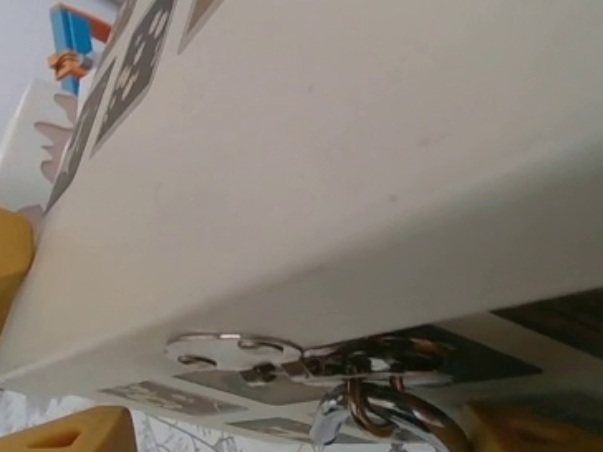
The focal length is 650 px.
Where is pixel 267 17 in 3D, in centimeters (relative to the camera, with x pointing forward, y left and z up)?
(7.4, 0.4, 2.4)

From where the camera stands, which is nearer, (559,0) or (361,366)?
(559,0)

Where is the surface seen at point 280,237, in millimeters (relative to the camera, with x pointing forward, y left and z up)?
(55, 2, -1)

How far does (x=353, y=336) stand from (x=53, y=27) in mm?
820

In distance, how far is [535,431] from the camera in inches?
3.28

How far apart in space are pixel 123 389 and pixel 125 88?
0.061 m

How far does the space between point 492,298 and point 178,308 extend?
3.4 centimetres

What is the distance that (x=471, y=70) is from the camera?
41 mm

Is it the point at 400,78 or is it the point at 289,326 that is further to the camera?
the point at 289,326

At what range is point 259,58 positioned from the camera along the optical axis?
7.2 centimetres

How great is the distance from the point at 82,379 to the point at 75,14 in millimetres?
777

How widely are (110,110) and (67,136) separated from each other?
0.434m

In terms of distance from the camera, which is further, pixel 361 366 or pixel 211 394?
pixel 211 394

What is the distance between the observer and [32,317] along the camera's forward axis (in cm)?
13.7

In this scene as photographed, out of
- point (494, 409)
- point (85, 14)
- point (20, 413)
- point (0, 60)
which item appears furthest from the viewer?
point (85, 14)

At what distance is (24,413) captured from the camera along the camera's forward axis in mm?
522

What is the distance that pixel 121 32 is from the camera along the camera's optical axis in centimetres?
16.8

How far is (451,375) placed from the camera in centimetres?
8.4

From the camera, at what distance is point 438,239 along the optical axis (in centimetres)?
4.3

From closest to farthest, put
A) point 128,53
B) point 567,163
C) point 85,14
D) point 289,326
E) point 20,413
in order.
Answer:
1. point 567,163
2. point 289,326
3. point 128,53
4. point 20,413
5. point 85,14

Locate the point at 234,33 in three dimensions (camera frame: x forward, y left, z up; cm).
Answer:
(8.2, 0.9, 2.4)

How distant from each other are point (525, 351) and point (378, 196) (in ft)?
0.119

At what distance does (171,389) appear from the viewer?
11.1 centimetres
